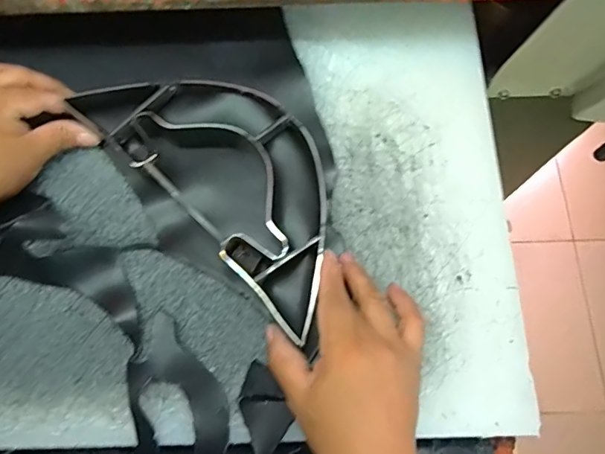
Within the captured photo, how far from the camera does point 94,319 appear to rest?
35.0 centimetres

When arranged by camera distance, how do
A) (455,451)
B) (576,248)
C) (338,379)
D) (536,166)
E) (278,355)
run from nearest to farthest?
(338,379) < (278,355) < (455,451) < (536,166) < (576,248)

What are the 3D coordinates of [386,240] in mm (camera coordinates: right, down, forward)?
(67, 10, 371)

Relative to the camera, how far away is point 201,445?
0.326 meters

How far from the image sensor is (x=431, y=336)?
348 mm

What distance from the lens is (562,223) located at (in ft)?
4.997

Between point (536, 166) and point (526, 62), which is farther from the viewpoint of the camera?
point (536, 166)

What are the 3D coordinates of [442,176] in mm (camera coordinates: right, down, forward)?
(117, -42, 389)

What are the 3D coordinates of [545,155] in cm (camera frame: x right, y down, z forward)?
(36.2, -10.6, 69.2)

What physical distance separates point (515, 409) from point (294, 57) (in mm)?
337

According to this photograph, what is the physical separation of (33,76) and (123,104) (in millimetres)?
69

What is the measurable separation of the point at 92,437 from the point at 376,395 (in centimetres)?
20.3

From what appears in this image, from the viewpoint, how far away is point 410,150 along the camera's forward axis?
1.295 ft

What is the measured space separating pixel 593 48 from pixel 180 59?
0.365m

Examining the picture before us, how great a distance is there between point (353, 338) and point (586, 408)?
1.400m

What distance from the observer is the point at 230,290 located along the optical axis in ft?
1.174

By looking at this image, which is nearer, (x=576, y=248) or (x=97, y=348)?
(x=97, y=348)

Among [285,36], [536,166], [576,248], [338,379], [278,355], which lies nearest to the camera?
[338,379]

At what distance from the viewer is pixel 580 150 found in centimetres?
173.2

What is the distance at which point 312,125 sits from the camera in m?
0.399

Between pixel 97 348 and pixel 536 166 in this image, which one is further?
pixel 536 166

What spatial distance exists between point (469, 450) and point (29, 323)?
34.7cm

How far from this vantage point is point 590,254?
1432 mm
